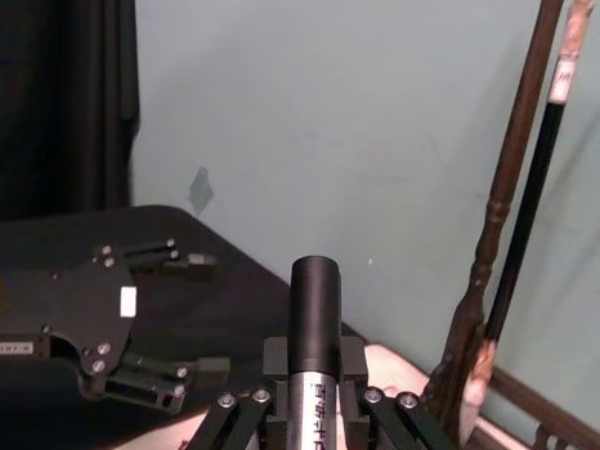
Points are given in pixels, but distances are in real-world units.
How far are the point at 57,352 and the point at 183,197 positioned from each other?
54.7cm

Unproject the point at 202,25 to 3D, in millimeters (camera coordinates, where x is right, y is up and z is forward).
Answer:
(-138, 285, 701)

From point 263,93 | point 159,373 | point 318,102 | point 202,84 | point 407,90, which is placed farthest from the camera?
point 202,84

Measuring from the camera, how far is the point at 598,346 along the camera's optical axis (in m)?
0.366

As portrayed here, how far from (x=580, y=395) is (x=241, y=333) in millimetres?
291

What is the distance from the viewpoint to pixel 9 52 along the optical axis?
80.9 cm

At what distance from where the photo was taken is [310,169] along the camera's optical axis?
56.9 cm

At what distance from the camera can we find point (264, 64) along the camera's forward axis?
60.6 centimetres

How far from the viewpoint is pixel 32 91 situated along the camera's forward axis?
856 mm

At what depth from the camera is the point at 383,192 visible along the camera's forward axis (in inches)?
19.50

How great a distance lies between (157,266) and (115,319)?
5.3 cm

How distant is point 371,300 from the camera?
0.526 meters

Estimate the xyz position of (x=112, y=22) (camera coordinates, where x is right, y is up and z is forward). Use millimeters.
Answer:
(-322, 348, 840)

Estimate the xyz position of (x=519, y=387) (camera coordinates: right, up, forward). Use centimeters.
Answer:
(12.8, -9.5, 30.3)

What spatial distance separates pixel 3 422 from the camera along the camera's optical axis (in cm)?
36.5

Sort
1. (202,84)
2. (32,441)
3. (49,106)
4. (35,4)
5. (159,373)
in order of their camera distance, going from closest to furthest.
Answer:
(159,373) < (32,441) < (202,84) < (35,4) < (49,106)

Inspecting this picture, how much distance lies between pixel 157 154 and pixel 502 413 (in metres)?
0.659

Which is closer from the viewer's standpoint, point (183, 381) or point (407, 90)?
point (183, 381)

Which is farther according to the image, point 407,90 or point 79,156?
point 79,156

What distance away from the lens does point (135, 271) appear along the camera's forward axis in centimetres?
31.7

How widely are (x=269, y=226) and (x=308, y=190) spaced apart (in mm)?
90

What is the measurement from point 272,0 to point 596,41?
0.366 m

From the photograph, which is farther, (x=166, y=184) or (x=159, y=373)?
(x=166, y=184)
